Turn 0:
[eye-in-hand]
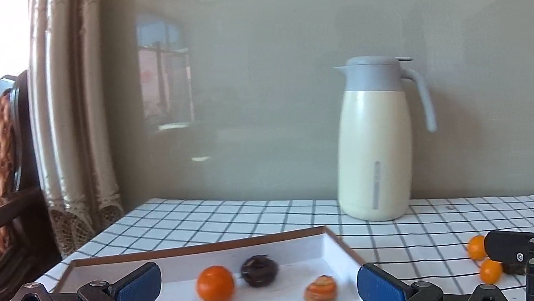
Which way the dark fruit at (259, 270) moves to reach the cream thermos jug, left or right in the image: right.
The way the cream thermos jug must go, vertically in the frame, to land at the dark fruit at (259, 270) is down.
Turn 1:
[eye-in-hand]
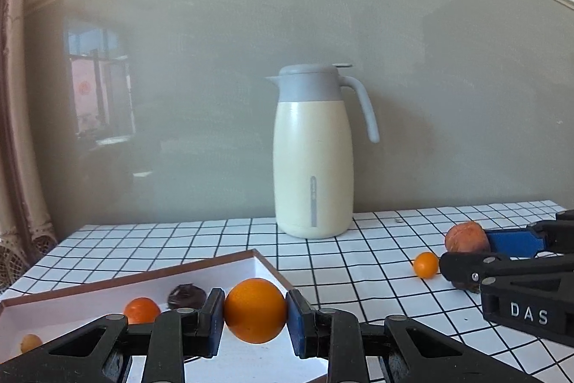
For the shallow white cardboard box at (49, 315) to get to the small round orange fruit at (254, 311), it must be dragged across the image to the right.
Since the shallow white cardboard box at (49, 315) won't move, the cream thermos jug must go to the left in the image to meet it.
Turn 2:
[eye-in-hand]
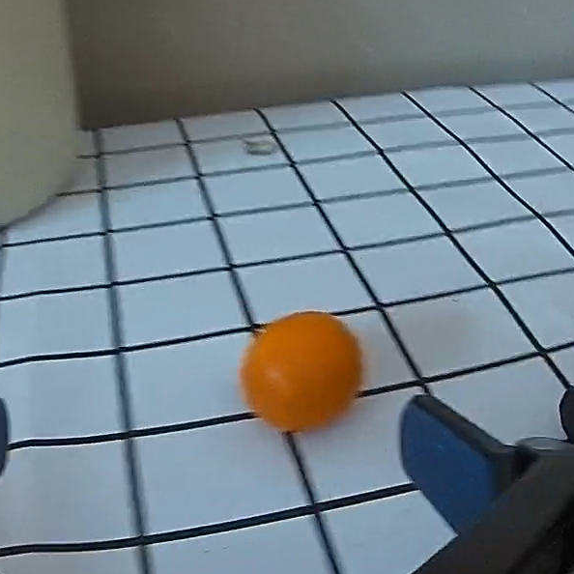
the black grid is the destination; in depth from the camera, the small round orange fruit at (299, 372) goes farther
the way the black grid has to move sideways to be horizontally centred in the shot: left.
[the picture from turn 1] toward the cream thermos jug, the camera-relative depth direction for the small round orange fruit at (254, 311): farther
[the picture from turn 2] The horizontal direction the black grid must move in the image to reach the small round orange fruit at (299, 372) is left.
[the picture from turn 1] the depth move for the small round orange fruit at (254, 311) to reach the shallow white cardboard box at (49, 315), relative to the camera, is farther
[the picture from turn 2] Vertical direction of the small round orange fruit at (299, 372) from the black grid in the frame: down
